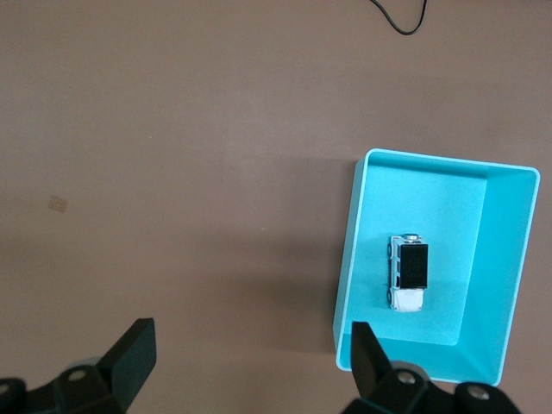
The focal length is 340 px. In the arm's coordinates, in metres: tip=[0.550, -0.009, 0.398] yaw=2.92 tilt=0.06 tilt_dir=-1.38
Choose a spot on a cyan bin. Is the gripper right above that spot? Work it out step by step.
Cyan bin: at (348, 259)
Going straight down, the gripper lands at: (275, 229)
Gap right in the picture ≈ 0.111 m
Gap up in the picture ≈ -0.039 m
Picture right, in the arm's axes = (cos(yaw), sin(yaw)) = (cos(2.92), sin(2.92)) = (-0.976, 0.220)
Picture up, in the arm's axes = (-sin(yaw), cos(yaw)) = (-0.220, -0.976)
Move = gap right × picture right + gap up × picture up = 0.111 × (-0.976, 0.220) + (-0.039) × (-0.220, -0.976) = (-0.100, 0.062) m
Goal = tip + move = (0.550, -0.009) + (-0.100, 0.062) = (0.450, 0.053) m
Distance to move = √((-0.100)² + 0.062²) = 0.118 m
Lined up (within 0.02 m)? 0.118 ≥ 0.02, so no
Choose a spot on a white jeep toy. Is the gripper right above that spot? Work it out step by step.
White jeep toy: at (409, 272)
Going straight down, the gripper lands at: (275, 229)
Gap right in the picture ≈ 0.208 m
Gap up in the picture ≈ -0.063 m
Picture right, in the arm's axes = (cos(yaw), sin(yaw)) = (cos(2.92), sin(2.92)) = (-0.976, 0.220)
Picture up, in the arm's axes = (-sin(yaw), cos(yaw)) = (-0.220, -0.976)
Move = gap right × picture right + gap up × picture up = 0.208 × (-0.976, 0.220) + (-0.063) × (-0.220, -0.976) = (-0.189, 0.107) m
Goal = tip + move = (0.550, -0.009) + (-0.189, 0.107) = (0.361, 0.098) m
Distance to move = √((-0.189)² + 0.107²) = 0.217 m
Lined up (within 0.02 m)? 0.217 ≥ 0.02, so no
